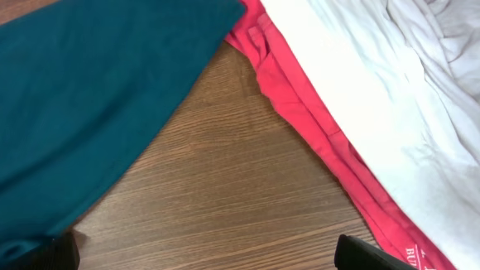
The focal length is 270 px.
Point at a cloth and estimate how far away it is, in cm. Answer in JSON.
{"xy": [407, 118], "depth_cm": 26.7}
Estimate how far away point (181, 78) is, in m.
0.313
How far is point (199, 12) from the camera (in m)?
0.304
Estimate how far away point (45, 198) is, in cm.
31.6
